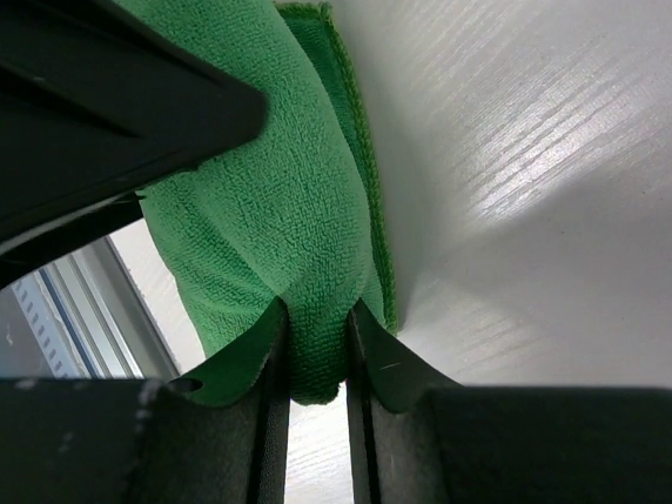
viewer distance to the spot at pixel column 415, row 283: 6.9 inches
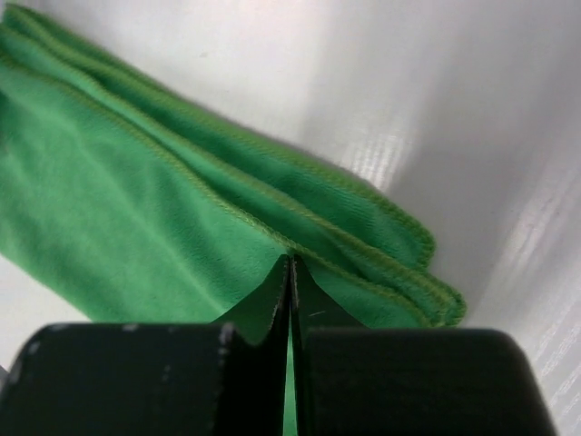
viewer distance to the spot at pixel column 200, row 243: 6.9 inches
